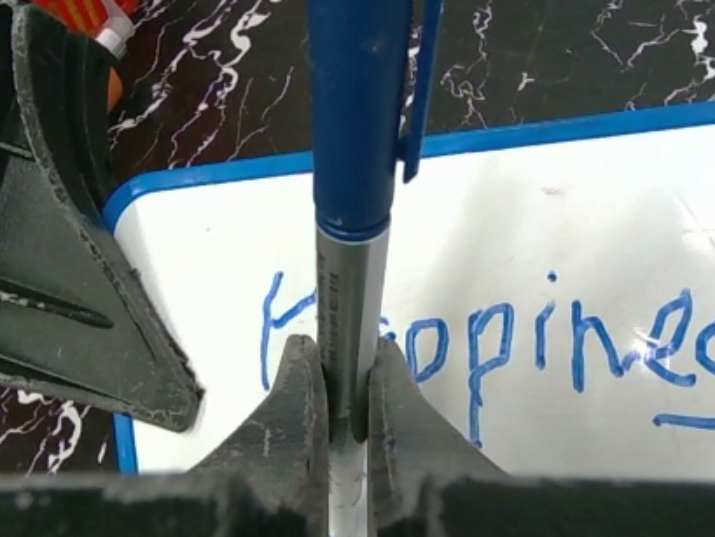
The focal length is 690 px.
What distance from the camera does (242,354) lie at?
19.0 centimetres

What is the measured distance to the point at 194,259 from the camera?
0.628ft

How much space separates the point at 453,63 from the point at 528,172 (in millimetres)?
289

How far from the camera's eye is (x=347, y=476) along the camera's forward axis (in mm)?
142

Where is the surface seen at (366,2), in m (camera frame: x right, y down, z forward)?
(0.001, -0.025, 0.065)

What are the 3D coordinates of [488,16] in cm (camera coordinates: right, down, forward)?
(8.8, -16.9, 45.8)

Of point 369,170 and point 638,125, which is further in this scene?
point 638,125

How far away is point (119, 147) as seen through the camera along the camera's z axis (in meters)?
0.467

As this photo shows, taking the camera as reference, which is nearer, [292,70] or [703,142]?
[703,142]

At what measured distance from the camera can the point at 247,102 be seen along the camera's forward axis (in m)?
0.462

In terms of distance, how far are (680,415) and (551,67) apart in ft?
0.980

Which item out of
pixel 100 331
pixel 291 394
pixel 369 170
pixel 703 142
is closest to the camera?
pixel 369 170

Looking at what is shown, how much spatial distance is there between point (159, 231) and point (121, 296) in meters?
0.021

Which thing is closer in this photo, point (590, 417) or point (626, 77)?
point (590, 417)

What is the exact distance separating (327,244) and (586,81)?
1.154 feet

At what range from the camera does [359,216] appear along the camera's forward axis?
0.089 m

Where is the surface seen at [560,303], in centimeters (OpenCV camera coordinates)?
(5.0, 0.9, 16.8)

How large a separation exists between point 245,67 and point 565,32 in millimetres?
219

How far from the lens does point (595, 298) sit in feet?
0.546

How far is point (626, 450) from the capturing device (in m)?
0.167

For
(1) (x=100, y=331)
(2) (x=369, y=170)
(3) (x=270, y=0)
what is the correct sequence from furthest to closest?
(3) (x=270, y=0) > (1) (x=100, y=331) > (2) (x=369, y=170)

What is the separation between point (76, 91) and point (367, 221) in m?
0.149

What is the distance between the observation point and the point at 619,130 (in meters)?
0.163
